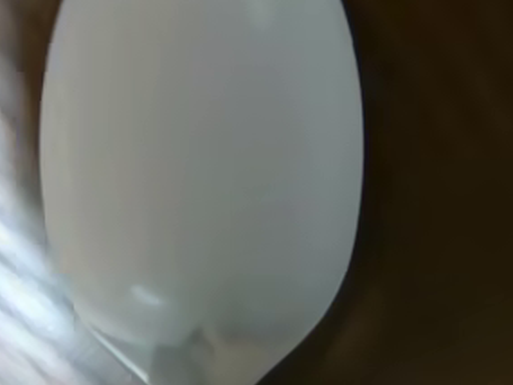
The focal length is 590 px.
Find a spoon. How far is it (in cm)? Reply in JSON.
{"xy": [202, 98], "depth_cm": 6.3}
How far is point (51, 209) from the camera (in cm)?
7.1
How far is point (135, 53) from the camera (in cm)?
6.1
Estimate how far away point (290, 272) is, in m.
0.074
